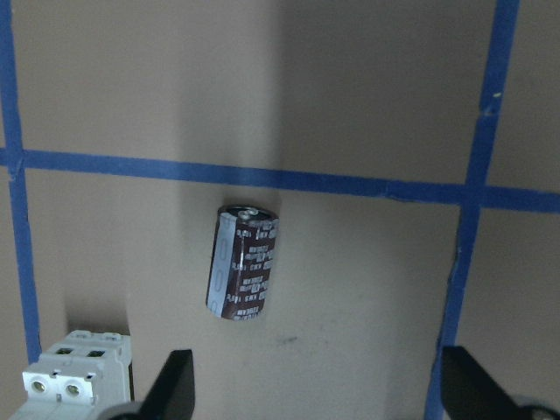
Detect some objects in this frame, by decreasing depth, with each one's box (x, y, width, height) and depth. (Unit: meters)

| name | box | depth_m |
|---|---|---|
| white circuit breaker | [9, 331, 122, 89] | 0.199 |
| black cylindrical capacitor | [206, 205, 72, 115] | 0.184 |

